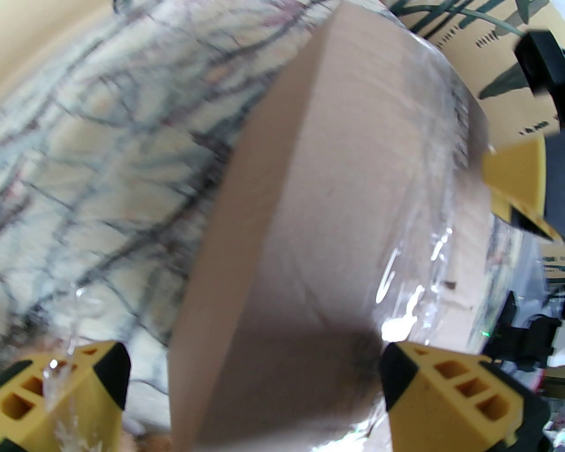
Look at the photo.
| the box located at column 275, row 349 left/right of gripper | Right |
